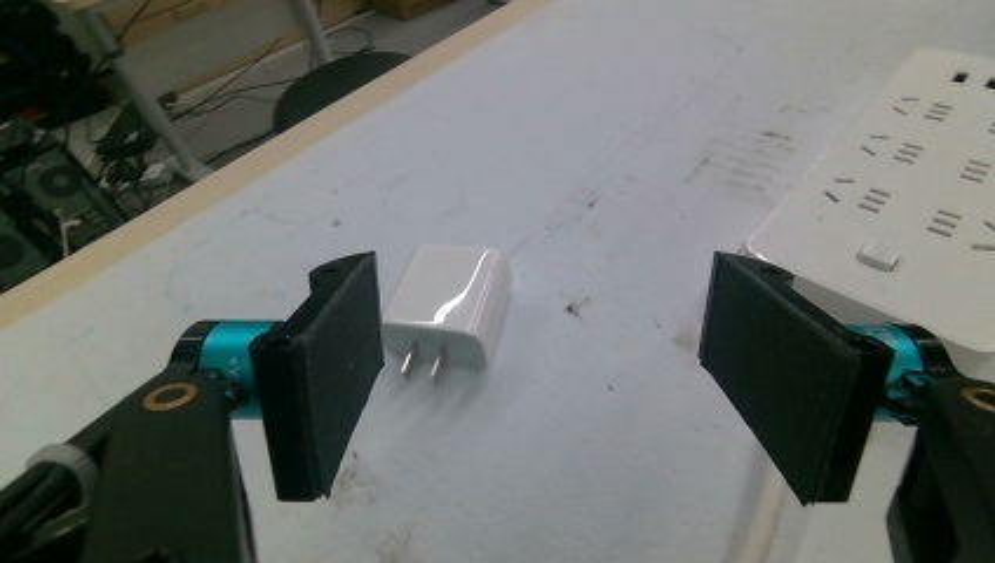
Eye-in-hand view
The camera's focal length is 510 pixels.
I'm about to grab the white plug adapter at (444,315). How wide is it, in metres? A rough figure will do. To fit around the white plug adapter at (444,315), the fingers should spread 0.05 m.
